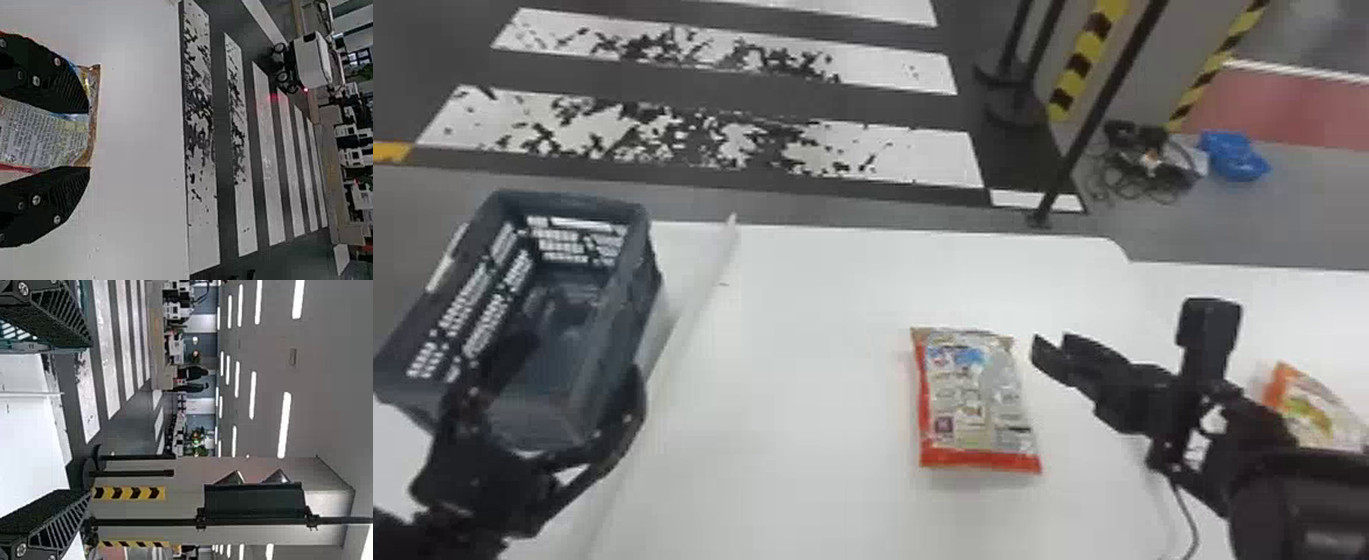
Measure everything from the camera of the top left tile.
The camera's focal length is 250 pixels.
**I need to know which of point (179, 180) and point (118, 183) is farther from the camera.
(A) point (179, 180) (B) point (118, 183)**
(A) point (179, 180)

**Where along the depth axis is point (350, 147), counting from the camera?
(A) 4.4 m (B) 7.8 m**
(B) 7.8 m

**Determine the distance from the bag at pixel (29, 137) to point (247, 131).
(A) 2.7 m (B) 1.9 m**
(A) 2.7 m

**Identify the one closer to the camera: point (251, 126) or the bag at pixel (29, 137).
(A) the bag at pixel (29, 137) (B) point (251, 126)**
(A) the bag at pixel (29, 137)

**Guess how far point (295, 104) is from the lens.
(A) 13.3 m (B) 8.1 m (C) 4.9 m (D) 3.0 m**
(C) 4.9 m

